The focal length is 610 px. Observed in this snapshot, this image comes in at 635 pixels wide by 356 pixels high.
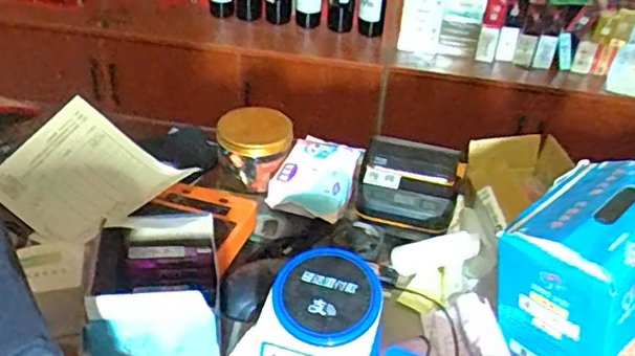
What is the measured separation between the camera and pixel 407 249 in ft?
1.929

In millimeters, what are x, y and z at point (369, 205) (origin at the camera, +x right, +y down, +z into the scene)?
(54, 29, 638)

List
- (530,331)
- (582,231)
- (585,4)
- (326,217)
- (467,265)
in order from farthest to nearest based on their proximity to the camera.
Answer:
1. (585,4)
2. (326,217)
3. (467,265)
4. (530,331)
5. (582,231)

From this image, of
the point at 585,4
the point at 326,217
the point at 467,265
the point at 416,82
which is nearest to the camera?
the point at 467,265

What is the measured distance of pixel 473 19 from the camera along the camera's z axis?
5.112 ft

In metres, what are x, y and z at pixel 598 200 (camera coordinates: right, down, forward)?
(0.195, 0.016, 0.423)

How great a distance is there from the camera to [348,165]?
2.163 feet

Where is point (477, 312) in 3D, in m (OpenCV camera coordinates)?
(0.133, 0.112, 0.508)

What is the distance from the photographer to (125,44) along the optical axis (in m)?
1.766

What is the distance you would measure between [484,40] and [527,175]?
39.10 inches

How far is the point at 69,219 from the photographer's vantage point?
60.0 cm

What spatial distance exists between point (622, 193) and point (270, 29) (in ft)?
4.545

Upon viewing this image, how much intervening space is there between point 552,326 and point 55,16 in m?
1.650

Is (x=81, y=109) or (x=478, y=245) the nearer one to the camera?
(x=478, y=245)

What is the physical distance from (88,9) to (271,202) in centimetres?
126.2

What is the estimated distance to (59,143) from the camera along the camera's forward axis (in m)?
0.625

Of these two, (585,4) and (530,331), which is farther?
(585,4)

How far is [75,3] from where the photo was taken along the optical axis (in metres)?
1.657

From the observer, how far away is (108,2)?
1.743 meters

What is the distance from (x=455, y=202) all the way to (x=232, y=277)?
0.802ft

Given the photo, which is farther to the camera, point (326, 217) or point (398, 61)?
point (398, 61)

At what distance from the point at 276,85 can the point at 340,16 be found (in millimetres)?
255

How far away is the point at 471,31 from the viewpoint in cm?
159.2
